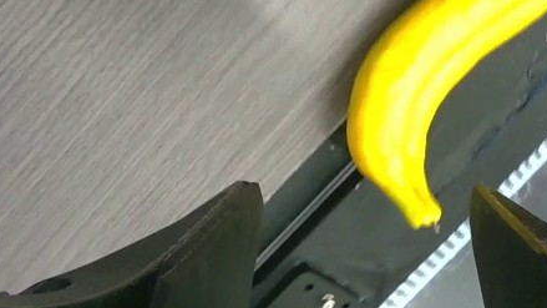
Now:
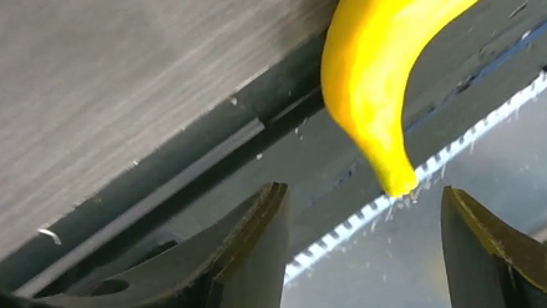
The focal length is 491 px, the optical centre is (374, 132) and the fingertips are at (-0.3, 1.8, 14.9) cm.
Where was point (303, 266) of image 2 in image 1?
[419, 285]
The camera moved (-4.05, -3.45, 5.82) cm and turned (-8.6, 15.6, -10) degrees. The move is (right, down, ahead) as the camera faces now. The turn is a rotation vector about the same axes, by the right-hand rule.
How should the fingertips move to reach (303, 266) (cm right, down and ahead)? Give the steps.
In image 1: (419, 285)
Lens distortion: small
Without the rotation = (419, 285) rotated by (8.6, -15.6, 10) degrees = (265, 203)
Shift in y = 203 - 266 = -63 px
Pixels from centre = 203 - 132 = 71 px
Depth = (focal length × move down - pixels from centre × move ahead) / shift = (491 × (-3.45) - 71 × 5.82) / (-63) = (-1693.95 - 413.22) / (-63) = -2107.17 / (-63) = 33.4 cm
Right of the camera = (x - centre x) × depth / focal length = (303 - 374) × 33.4 / 491 = -4.8 cm
Down from the camera = (y - centre y) × depth / focal length = (266 - 132) × 33.4 / 491 = 9.1 cm
Offset = (right, down, depth) - fingertips = (-4.8, 9.1, 33.4) - (-0.3, 1.8, 14.9) = (-4.5, 7.3, 18.5) cm
Between the fingers? no
